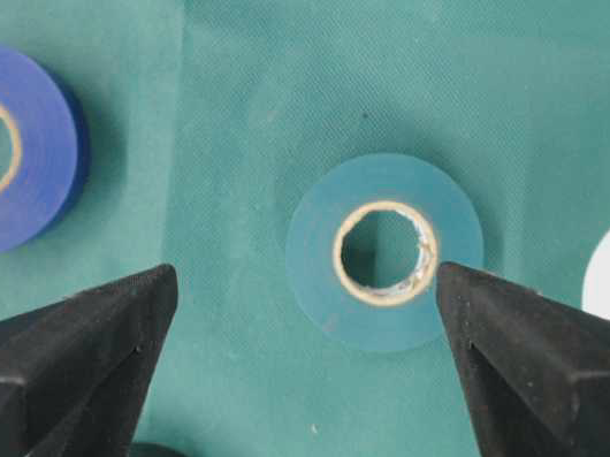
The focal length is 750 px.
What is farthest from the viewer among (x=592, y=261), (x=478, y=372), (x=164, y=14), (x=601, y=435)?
(x=164, y=14)

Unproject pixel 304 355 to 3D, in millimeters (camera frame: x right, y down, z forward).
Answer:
(0, 47, 278)

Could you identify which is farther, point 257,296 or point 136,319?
point 257,296

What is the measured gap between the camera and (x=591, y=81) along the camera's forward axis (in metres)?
0.270

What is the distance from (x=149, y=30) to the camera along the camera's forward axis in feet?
0.859

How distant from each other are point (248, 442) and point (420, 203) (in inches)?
4.39

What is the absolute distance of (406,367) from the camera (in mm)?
280

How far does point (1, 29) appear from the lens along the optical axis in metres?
0.260

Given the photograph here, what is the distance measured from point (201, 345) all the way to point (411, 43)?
133 millimetres

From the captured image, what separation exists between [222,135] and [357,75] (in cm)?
5.2

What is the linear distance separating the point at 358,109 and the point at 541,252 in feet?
0.283

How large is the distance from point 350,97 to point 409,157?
0.032 m

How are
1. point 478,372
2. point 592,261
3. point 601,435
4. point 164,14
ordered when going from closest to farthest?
1. point 601,435
2. point 478,372
3. point 592,261
4. point 164,14

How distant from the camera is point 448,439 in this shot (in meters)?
0.284

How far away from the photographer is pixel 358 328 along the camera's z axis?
0.259 m

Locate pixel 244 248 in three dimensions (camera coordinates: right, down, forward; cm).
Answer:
(-2.2, 0.7, 27.2)

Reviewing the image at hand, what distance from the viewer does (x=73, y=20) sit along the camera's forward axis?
0.855 ft

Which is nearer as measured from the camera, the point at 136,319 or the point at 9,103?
the point at 136,319

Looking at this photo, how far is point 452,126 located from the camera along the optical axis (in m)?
0.269

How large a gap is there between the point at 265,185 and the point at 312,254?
0.108 feet

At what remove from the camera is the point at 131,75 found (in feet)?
0.864

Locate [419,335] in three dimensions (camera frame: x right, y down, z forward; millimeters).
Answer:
(40, 37, 260)

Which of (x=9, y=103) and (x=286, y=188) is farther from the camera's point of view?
(x=286, y=188)
